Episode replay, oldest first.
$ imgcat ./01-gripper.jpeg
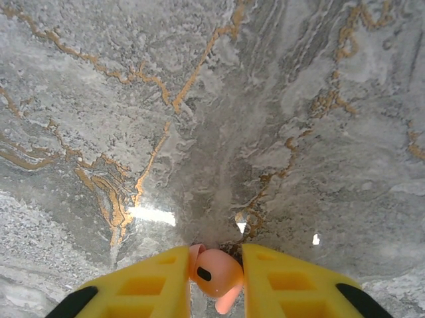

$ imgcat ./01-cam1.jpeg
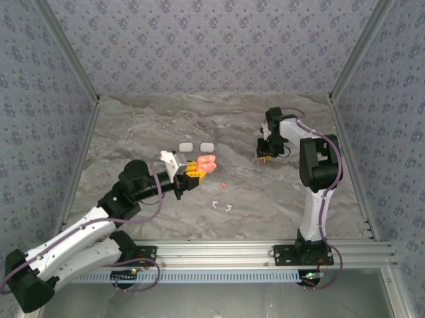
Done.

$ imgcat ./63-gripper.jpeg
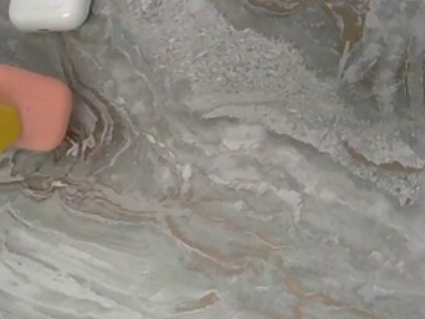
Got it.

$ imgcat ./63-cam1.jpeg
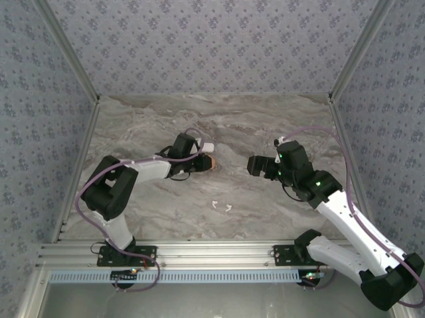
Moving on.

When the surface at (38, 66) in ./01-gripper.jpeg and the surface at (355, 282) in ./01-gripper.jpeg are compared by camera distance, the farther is the surface at (38, 66) in ./01-gripper.jpeg.
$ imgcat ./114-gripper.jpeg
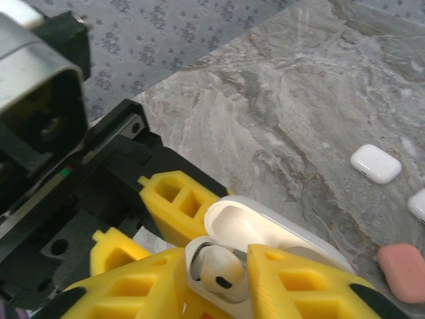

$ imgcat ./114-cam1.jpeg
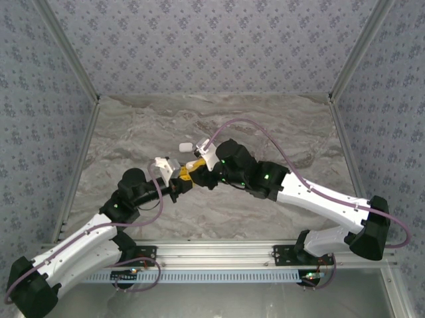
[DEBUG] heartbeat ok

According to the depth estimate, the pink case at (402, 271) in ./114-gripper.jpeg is 11.1 in from the camera.
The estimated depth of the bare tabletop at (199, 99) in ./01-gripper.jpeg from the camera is 3.1 in.
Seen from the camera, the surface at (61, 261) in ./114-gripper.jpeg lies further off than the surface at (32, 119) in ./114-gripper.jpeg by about 1.2 in.
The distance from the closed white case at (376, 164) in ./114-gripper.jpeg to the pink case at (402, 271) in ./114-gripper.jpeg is 5.5 in.
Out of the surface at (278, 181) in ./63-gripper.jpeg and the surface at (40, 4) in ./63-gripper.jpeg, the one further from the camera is the surface at (40, 4) in ./63-gripper.jpeg.
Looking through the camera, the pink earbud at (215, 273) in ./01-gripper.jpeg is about 3.3 in away.
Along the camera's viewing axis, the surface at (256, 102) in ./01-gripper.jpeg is 3.0 in out.
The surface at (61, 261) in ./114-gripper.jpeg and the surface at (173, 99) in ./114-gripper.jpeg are 19.1 in apart.
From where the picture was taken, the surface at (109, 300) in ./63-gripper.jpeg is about 12.7 in away.
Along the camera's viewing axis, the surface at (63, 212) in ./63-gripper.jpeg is 13.6 in out.
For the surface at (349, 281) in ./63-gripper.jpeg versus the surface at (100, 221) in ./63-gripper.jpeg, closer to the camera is the surface at (349, 281) in ./63-gripper.jpeg.
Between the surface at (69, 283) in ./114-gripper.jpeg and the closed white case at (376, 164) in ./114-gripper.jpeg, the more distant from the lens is the closed white case at (376, 164) in ./114-gripper.jpeg.
